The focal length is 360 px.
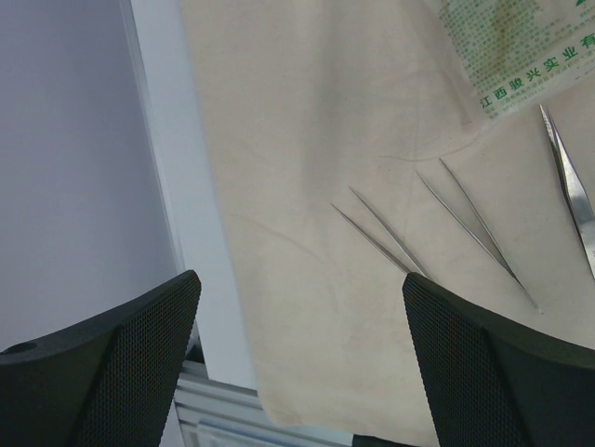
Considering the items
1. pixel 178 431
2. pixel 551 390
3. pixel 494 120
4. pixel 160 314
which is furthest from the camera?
pixel 178 431

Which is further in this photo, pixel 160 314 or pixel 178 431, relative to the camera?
pixel 178 431

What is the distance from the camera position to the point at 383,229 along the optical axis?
259 millimetres

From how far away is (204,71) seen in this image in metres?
0.252

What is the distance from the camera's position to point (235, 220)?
0.294 metres

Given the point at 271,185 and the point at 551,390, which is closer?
the point at 551,390

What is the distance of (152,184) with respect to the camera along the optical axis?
0.347 meters

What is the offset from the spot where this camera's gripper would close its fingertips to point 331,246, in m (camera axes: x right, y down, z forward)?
(0.022, -0.005, 0.128)

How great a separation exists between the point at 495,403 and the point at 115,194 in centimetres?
31.7

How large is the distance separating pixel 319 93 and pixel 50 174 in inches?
7.75

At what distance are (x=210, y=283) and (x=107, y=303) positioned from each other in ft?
0.293

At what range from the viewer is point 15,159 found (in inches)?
9.07

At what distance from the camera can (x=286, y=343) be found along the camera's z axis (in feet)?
1.088

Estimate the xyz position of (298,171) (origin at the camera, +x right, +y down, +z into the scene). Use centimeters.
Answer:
(-0.4, -3.9, 26.1)

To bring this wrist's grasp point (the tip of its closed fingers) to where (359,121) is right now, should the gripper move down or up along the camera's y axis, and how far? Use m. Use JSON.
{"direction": "up", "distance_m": 0.088}

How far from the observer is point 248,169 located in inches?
10.72

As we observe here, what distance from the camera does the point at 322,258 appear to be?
0.284 meters

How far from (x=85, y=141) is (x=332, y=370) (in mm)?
281

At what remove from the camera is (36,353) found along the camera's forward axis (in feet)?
0.216

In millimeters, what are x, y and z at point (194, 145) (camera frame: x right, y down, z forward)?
(-84, -62, 280)

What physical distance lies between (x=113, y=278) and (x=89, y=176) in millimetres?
92

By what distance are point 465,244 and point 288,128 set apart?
0.144 metres

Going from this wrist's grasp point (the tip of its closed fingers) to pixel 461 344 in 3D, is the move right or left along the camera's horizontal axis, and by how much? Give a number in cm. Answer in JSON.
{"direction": "right", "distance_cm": 4.3}

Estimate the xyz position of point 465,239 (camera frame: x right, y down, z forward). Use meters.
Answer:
(0.109, 0.009, 0.245)

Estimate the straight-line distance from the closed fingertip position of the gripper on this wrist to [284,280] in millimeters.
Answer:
158

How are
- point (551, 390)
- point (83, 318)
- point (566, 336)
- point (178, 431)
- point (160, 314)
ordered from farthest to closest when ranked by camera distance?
point (178, 431) → point (83, 318) → point (566, 336) → point (160, 314) → point (551, 390)

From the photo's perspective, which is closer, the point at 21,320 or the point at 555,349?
the point at 555,349
